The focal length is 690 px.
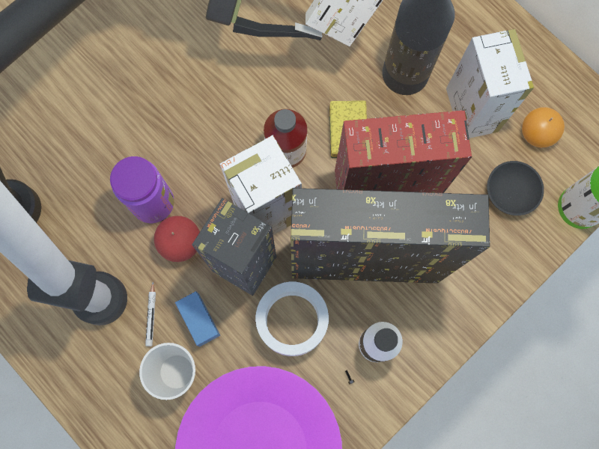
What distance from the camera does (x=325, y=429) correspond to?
0.973 m

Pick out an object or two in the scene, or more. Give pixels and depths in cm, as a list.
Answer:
- bottle [288,134]: 96.9 cm
- box [263,182]: 85.9 cm
- jar [141,189]: 92.3 cm
- block [198,319]: 98.6 cm

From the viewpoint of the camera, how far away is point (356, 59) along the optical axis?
111.4cm

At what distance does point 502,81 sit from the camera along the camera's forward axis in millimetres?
923

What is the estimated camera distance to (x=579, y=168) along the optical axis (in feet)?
3.525

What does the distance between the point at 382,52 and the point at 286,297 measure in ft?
1.406

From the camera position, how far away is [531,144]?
1.063 m

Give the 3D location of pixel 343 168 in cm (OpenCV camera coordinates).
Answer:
(5.9, -7.5, 92.7)

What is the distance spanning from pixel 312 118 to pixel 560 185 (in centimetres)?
40.1

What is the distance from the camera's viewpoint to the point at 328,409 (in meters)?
0.977

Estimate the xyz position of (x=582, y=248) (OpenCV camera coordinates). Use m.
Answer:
(0.781, 0.065, 1.889)

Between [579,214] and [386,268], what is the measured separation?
1.036 feet

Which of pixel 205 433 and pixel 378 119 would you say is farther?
pixel 205 433

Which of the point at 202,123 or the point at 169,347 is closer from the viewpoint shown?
the point at 169,347

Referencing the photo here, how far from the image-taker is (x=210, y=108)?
3.588 ft

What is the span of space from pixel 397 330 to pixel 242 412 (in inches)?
10.02

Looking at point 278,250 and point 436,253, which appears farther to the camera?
point 278,250

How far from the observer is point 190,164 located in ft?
3.520
